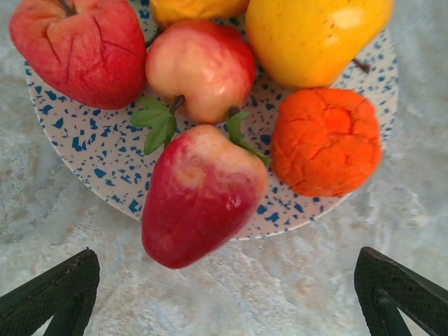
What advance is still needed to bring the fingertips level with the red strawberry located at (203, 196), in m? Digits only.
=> 0.035
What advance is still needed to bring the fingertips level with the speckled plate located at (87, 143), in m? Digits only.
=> 0.084
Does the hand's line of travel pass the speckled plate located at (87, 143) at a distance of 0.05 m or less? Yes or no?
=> no
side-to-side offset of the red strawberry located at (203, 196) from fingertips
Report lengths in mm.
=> left by 10
